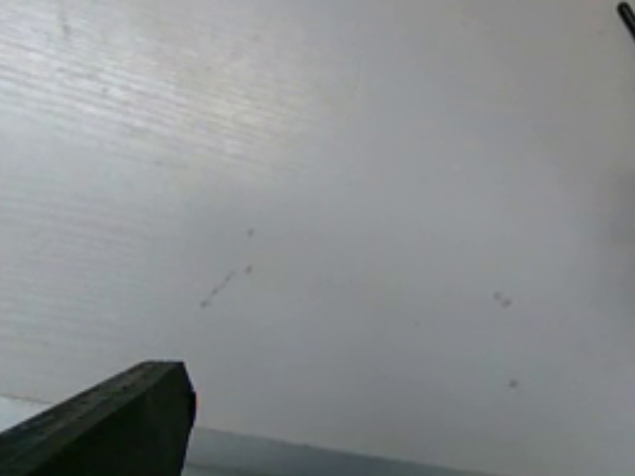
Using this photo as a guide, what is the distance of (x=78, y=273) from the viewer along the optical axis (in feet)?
1.423

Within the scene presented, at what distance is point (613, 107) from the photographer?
0.446 meters

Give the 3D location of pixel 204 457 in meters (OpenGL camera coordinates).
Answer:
(-0.049, -0.099, -0.447)

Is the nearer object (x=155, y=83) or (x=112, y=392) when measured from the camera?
(x=112, y=392)

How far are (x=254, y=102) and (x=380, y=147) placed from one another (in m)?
0.058

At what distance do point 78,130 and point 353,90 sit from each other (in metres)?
0.116

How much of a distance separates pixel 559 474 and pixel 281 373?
14.3 cm

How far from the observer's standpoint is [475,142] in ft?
1.451

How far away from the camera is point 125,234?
434 millimetres

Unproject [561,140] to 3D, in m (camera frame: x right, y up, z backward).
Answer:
(0.114, 0.046, -0.445)

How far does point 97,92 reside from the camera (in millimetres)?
429

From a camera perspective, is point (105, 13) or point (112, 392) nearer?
point (112, 392)

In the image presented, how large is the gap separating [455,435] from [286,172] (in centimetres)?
14.4

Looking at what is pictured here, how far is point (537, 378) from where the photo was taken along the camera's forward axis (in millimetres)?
452

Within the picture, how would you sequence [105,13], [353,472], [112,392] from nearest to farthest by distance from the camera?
1. [112,392]
2. [105,13]
3. [353,472]

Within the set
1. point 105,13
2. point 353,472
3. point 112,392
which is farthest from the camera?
point 353,472

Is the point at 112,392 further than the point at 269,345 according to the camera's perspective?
No

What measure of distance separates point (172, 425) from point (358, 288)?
0.296 m

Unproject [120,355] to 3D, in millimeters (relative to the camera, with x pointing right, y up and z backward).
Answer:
(-83, -51, -438)

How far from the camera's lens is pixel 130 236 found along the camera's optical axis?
434 mm

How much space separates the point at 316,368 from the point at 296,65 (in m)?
0.134

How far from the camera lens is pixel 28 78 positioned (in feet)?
1.399

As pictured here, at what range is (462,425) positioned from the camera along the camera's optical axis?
0.452 metres
